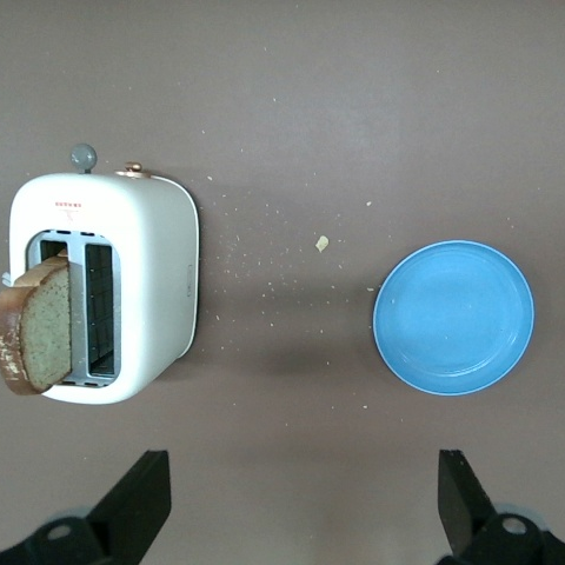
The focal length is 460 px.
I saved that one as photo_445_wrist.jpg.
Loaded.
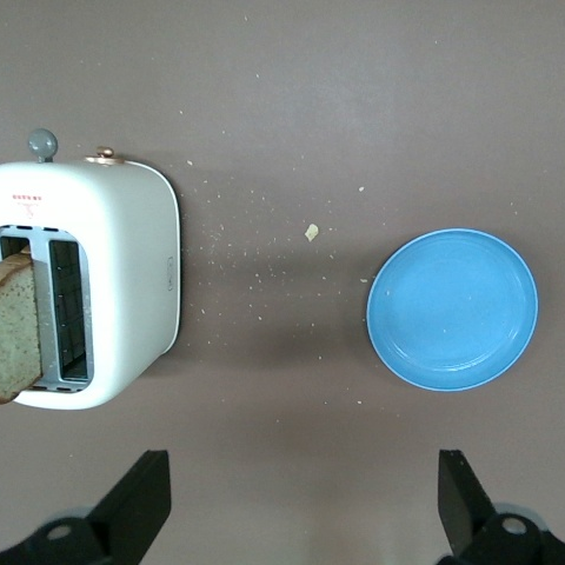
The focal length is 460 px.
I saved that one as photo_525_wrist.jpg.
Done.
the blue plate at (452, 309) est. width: 20 centimetres.
